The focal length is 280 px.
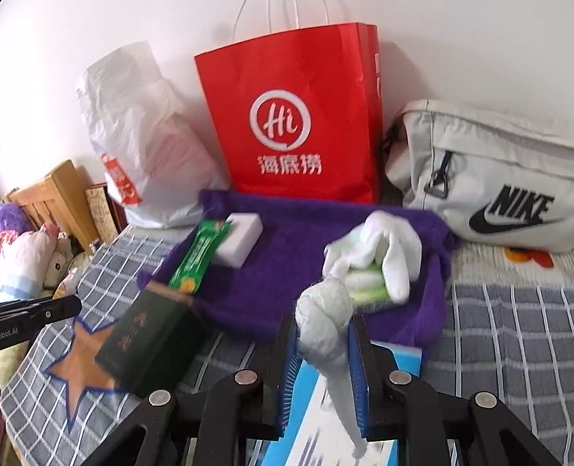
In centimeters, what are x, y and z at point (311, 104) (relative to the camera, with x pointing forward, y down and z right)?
(31.9, -15.7, 2.6)

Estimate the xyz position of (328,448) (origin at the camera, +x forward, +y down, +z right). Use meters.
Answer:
(0.142, 0.138, 0.023)

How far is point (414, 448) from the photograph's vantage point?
0.138 ft

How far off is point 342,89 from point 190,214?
305 mm

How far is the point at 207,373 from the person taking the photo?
0.26 m

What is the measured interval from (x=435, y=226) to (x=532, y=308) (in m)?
0.16

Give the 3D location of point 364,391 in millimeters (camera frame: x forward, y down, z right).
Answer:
(66, 43, 20)

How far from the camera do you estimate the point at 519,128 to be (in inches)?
9.35

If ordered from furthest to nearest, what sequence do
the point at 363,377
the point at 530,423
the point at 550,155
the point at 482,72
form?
the point at 482,72 → the point at 550,155 → the point at 530,423 → the point at 363,377

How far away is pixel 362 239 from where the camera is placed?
11.20 inches

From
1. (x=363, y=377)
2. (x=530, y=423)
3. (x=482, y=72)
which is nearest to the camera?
(x=363, y=377)

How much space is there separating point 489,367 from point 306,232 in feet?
0.94

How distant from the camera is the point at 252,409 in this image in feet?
0.21

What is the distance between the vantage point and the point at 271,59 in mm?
298

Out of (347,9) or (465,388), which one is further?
(347,9)

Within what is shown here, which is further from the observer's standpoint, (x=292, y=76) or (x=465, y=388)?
(x=292, y=76)

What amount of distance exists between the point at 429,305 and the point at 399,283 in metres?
0.04

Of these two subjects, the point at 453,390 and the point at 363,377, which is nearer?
the point at 363,377

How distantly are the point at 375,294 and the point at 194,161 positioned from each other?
0.34 m

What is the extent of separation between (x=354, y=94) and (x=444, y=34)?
0.638 ft

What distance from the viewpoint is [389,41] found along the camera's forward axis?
1.080ft

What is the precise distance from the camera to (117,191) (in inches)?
17.98

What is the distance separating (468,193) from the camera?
0.954ft
